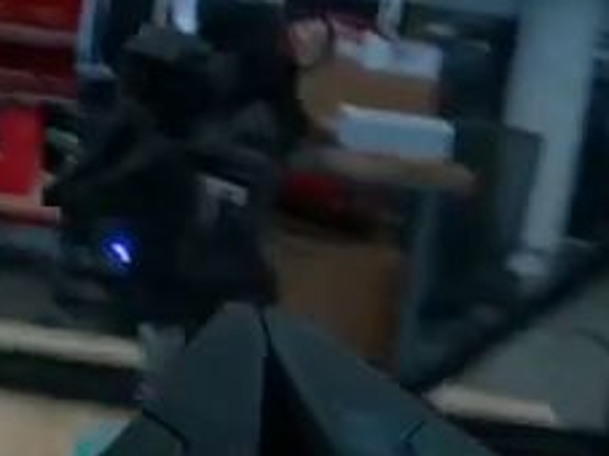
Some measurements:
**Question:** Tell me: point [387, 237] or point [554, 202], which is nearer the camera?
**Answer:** Point [387, 237].

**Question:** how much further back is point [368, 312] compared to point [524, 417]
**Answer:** 1.5 m.

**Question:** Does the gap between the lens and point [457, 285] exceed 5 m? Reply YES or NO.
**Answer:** NO.

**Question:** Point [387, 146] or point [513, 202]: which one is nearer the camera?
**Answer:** Point [387, 146].

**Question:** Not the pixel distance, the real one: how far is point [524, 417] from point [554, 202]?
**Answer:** 3.9 m.

